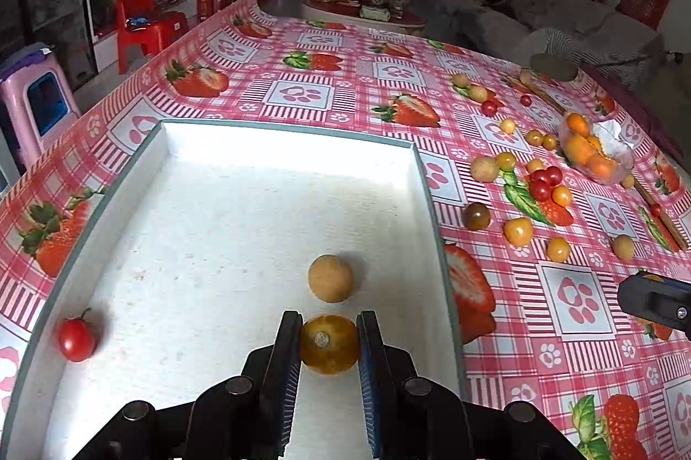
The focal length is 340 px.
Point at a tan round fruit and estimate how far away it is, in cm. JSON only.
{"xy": [331, 277], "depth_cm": 17.5}
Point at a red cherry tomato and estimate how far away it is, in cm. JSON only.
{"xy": [76, 340], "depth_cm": 13.4}
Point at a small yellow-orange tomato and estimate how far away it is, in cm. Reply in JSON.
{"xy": [330, 344], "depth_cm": 11.3}
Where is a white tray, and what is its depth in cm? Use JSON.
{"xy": [145, 166], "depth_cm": 22.6}
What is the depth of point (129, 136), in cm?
25.8
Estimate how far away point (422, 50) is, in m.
0.562
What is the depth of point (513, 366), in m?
0.178
